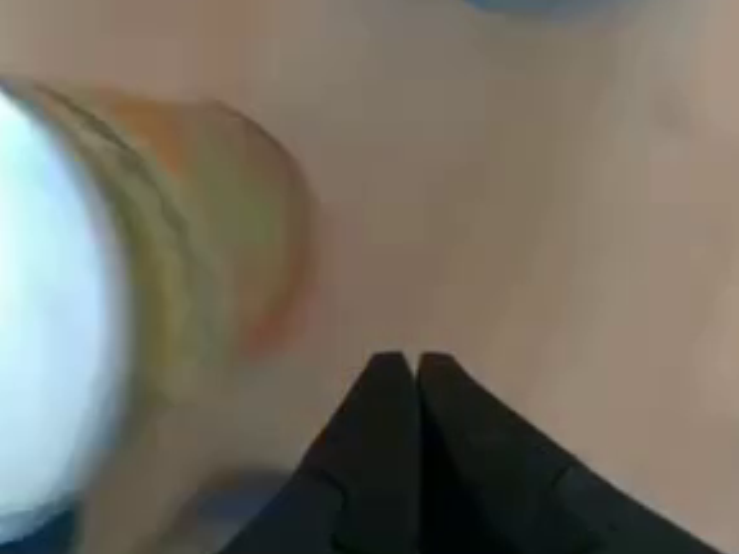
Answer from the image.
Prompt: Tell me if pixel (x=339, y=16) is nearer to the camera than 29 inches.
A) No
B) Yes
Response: B)

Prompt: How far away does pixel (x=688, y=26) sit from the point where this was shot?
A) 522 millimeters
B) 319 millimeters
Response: B)

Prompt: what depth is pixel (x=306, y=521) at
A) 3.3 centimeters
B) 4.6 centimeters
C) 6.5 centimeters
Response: C)

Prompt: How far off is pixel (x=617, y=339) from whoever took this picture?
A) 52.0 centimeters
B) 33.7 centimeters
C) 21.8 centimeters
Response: B)

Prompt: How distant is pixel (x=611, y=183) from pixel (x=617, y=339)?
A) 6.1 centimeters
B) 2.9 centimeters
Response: A)

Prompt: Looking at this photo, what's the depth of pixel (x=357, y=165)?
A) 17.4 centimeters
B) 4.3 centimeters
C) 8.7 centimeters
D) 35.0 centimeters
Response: D)

